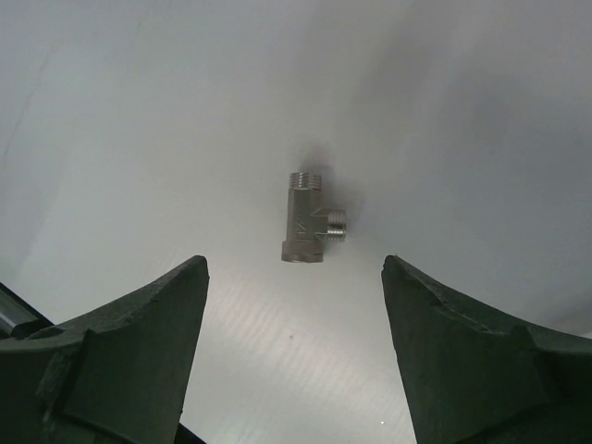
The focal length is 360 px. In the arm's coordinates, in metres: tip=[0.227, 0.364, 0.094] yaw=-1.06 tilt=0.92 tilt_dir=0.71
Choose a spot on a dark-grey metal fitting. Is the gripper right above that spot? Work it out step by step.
Dark-grey metal fitting: pixel (313, 224)
Where the gripper would land: (324, 250)
Error right in the image: about -0.006 m
Error up in the image: about 0.016 m
Image right, in the arm's axes = (cos(yaw), sin(yaw)) = (cos(-1.06), sin(-1.06)) = (0.489, -0.872)
Image up, in the arm's axes = (-sin(yaw), cos(yaw)) = (0.872, 0.489)
Move = error right * image right + error up * image up = -0.006 * (0.489, -0.872) + 0.016 * (0.872, 0.489) = (0.011, 0.013) m
Goal = tip + move = (0.227, 0.364) + (0.011, 0.013) = (0.238, 0.377) m
Length of the move = sqrt(0.011^2 + 0.013^2) = 0.017 m
Lined up (within 0.02 m)? 0.017 < 0.02, so yes
